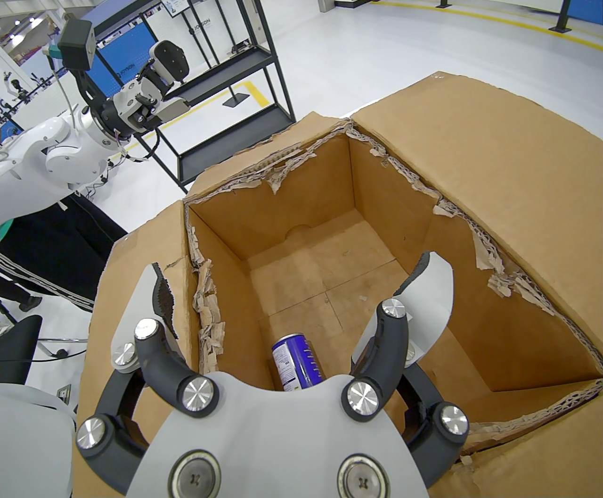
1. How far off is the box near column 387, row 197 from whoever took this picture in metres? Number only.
0.251
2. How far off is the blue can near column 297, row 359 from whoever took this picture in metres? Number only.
0.250
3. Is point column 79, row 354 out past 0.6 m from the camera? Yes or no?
Yes.
